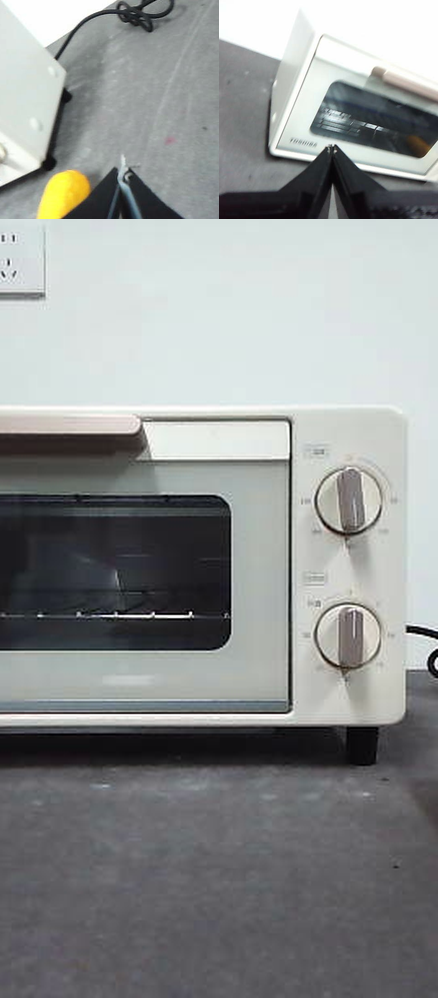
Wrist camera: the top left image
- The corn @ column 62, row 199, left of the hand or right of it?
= left
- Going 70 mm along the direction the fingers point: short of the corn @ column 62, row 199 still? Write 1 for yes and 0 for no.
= 1
